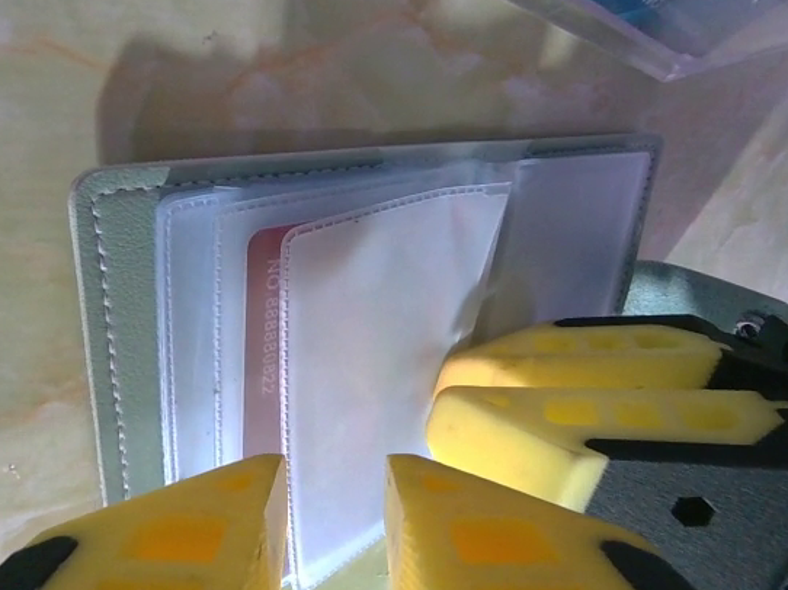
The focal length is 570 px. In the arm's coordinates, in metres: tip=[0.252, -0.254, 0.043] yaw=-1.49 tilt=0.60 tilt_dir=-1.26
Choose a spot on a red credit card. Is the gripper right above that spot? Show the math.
Red credit card: at (262, 311)
Going straight down, the gripper lands at: (273, 384)
Offset right in the picture ≈ -0.001 m
Offset up in the picture ≈ 0.016 m
Picture right, in the arm's axes = (cos(yaw), sin(yaw)) = (cos(-1.49), sin(-1.49)) = (0.081, -0.997)
Picture up, in the arm's axes = (-sin(yaw), cos(yaw)) = (0.997, 0.081)
Move = offset right × picture right + offset up × picture up = -0.001 × (0.081, -0.997) + 0.016 × (0.997, 0.081) = (0.016, 0.002) m
Target = tip + move = (0.252, -0.254) + (0.016, 0.002) = (0.268, -0.252) m
Length of the move = √(0.016² + 0.002²) = 0.016 m
Lined up (within 0.02 m)? 0.016 < 0.02, so yes
